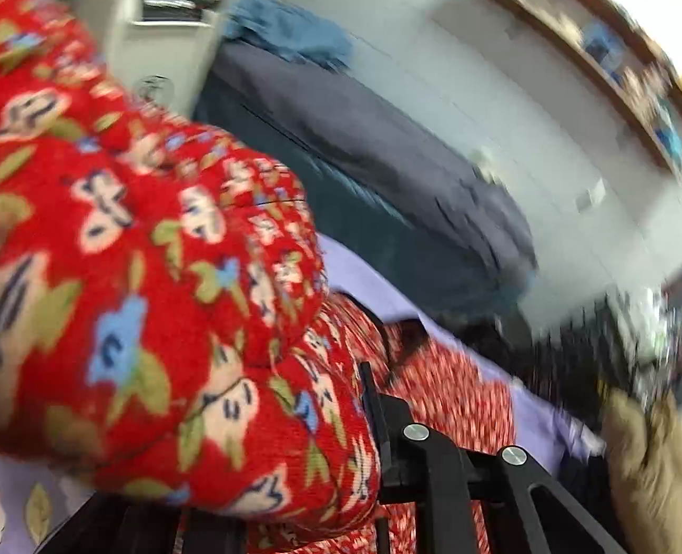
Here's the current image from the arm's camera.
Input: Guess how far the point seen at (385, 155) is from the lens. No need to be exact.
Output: about 89 cm
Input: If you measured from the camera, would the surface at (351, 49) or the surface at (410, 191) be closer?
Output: the surface at (410, 191)
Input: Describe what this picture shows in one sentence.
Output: A puffy red floral fabric item fills much of a tilted view of a room, with black gripper parts at the bottom, a lilac sheet beneath and a grey covered piece of furniture behind.
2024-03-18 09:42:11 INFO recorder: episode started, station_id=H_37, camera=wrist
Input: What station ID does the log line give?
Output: H_37
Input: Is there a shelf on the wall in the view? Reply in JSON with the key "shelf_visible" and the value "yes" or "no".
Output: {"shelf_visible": "yes"}
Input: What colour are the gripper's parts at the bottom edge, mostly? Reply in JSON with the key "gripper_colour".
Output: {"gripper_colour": "black"}
